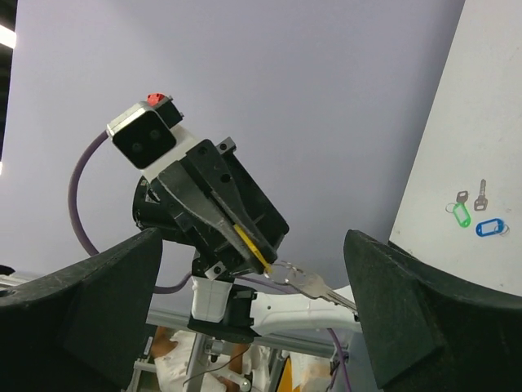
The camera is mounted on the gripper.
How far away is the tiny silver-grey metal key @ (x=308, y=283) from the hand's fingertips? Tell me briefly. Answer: About 2 inches from the tiny silver-grey metal key @ (x=308, y=283).
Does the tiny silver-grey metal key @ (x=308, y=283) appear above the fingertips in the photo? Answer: No.
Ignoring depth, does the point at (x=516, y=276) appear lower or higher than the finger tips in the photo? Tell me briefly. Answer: In the photo, the point at (x=516, y=276) appears lower than the finger tips.
